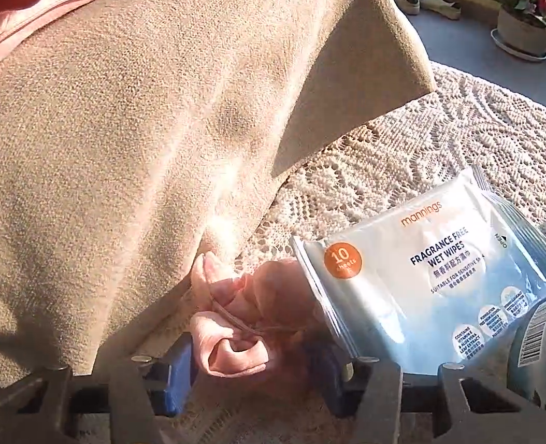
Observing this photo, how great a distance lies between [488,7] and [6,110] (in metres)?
1.924

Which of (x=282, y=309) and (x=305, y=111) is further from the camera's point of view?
(x=305, y=111)

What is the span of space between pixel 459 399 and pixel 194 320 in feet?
0.353

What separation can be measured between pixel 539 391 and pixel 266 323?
11.1cm

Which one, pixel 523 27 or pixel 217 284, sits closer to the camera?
pixel 217 284

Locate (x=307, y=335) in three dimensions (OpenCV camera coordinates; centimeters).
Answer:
(1.4, 4.5, 14.9)

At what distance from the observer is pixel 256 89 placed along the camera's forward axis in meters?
0.165

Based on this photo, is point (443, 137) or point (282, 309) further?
point (443, 137)

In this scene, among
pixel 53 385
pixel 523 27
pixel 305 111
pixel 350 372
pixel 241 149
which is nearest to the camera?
pixel 53 385

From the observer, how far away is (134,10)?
116 millimetres

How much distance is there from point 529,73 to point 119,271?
63.42 inches

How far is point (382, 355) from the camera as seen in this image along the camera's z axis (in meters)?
0.132

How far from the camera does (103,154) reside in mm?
110

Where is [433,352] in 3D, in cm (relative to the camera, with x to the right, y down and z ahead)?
(6.3, 4.9, 13.4)

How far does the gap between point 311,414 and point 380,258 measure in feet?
0.234

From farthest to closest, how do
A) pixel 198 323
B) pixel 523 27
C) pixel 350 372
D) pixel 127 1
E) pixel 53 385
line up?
pixel 523 27 → pixel 198 323 → pixel 127 1 → pixel 350 372 → pixel 53 385

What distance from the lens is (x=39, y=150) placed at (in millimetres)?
96

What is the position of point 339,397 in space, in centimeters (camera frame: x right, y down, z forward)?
(1.7, 4.4, 9.0)

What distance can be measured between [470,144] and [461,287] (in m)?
0.124

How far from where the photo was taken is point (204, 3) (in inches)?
5.12

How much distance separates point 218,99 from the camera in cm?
14.8

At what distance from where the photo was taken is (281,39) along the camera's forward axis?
0.162 meters

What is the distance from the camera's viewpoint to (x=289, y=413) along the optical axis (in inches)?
5.84
